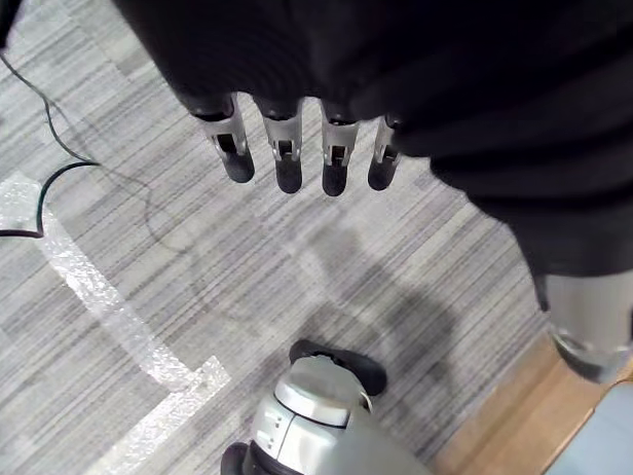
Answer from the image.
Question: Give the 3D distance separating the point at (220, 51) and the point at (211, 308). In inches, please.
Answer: Measured in 3D, the distance from the point at (220, 51) to the point at (211, 308) is 21.3 in.

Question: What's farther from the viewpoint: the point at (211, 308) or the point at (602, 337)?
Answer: From the camera's viewpoint, the farther of the point at (211, 308) and the point at (602, 337) is the point at (211, 308).

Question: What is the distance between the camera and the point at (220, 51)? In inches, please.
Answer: The distance from the camera to the point at (220, 51) is 2.5 in.

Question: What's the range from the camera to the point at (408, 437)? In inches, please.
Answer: From the lens, the point at (408, 437) is about 20.4 in away.

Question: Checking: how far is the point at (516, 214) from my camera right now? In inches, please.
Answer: The range from the camera to the point at (516, 214) is 2.4 in.

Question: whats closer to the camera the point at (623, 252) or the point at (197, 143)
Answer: Checking the point at (623, 252) against the point at (197, 143), the one with less depth is the point at (623, 252).

